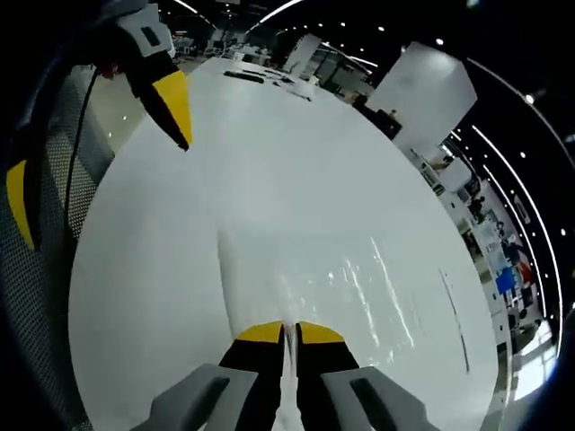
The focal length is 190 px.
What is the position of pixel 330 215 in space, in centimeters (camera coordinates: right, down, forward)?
(5.5, -1.7, 24.9)

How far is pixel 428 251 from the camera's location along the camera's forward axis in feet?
1.120

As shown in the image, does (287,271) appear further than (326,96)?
No

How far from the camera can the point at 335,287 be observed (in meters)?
0.184

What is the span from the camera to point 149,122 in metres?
0.206

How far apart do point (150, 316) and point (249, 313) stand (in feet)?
0.255

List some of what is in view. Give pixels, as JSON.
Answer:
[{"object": "clear resealable bag", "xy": [260, 278]}]

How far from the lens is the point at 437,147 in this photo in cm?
152.5

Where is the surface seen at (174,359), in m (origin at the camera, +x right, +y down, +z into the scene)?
(-0.078, 0.091, 0.089)

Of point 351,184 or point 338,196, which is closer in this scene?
point 338,196

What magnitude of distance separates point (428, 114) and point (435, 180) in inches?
35.55

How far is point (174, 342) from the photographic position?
9.7 centimetres

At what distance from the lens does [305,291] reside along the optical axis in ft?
0.551

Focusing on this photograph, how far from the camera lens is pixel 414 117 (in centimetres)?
165.2

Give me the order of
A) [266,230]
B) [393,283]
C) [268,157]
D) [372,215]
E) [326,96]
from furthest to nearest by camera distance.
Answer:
1. [326,96]
2. [372,215]
3. [268,157]
4. [393,283]
5. [266,230]

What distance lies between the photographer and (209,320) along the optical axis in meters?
0.119

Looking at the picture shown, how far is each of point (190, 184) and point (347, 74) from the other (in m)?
5.502

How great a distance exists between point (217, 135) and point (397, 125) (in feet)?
7.821
